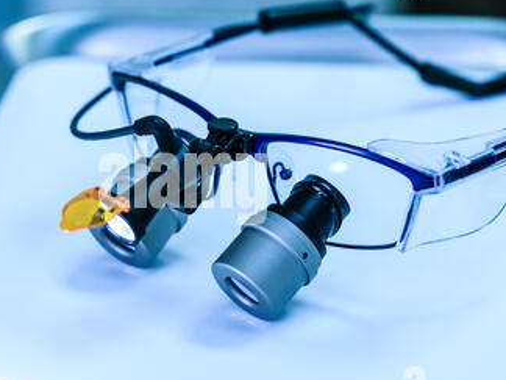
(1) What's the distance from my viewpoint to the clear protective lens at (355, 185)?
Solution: 47.3 centimeters
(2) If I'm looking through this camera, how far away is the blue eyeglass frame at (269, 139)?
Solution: 46.7 centimeters
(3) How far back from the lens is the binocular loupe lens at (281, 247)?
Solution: 44.0 centimeters
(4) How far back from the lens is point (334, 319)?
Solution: 45.4 centimeters
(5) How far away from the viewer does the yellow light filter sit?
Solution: 44.5 centimeters
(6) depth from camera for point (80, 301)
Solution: 46.5 centimeters
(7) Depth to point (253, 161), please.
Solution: 47.9 centimeters
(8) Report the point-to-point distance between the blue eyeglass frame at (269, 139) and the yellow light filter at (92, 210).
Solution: 7.2 centimeters
